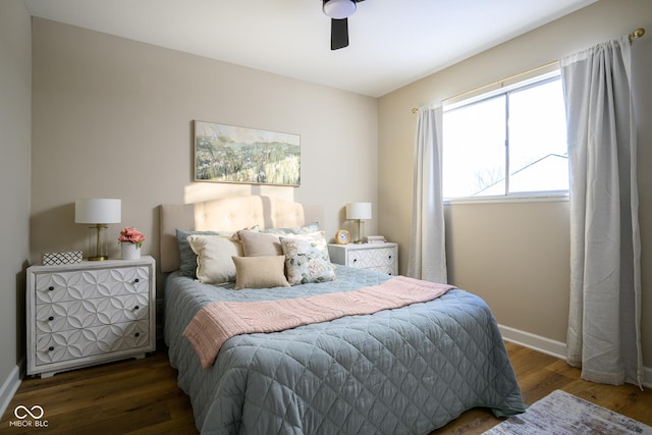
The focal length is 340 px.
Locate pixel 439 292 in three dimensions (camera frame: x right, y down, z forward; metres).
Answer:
(0.69, 0.46, 2.08)

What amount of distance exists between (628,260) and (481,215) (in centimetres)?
111

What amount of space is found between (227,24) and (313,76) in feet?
3.91

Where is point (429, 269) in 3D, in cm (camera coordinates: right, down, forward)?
(105, 53, 345)

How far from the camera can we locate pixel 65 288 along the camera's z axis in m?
2.31

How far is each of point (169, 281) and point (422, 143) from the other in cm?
276

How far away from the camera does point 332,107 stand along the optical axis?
397cm

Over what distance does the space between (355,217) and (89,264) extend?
247 cm

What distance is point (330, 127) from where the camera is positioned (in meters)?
3.95

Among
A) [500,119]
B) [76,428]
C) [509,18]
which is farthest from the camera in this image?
[500,119]

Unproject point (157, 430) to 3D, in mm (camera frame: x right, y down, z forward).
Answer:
(-844, 1066, 1708)

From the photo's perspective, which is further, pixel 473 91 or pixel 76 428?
pixel 473 91

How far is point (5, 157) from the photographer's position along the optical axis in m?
1.99

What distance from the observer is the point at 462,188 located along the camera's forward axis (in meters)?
3.43

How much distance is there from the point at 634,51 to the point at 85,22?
394cm

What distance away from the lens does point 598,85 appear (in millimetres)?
2309

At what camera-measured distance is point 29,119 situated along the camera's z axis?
250cm

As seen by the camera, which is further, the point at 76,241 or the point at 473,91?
the point at 473,91

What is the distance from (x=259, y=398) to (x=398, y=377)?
65cm

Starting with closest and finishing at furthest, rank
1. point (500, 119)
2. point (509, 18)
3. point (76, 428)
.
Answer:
1. point (76, 428)
2. point (509, 18)
3. point (500, 119)

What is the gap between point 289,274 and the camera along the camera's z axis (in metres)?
2.56

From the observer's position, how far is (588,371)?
2252 mm

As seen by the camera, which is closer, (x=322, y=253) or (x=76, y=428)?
(x=76, y=428)
